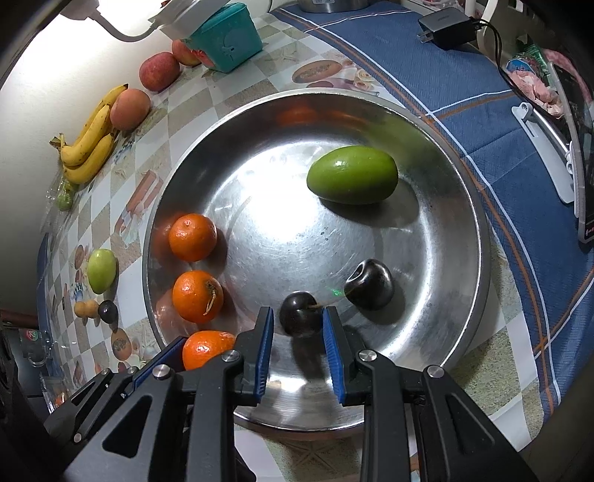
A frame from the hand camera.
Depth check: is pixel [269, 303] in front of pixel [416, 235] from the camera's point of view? No
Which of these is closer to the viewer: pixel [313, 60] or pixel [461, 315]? Pixel [461, 315]
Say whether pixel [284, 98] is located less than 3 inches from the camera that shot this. No
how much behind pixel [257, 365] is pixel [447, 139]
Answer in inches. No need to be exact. 2 inches
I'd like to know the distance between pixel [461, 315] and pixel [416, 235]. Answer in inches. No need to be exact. 2 inches
